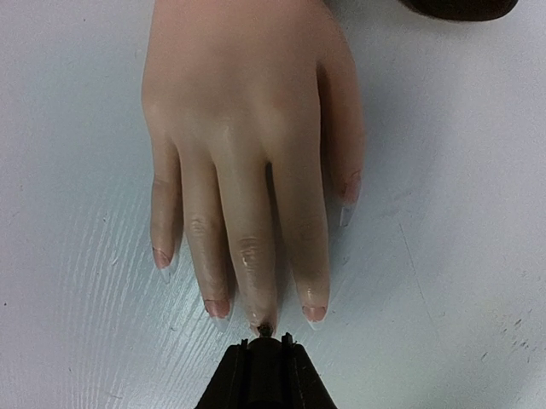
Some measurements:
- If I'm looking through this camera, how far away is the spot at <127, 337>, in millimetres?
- 135 mm
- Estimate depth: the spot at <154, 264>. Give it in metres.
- 0.131 m
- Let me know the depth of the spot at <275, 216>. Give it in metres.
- 0.108 m
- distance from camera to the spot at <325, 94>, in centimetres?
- 10.5 cm
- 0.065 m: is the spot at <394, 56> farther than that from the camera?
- Yes
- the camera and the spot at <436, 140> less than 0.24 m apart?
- Yes
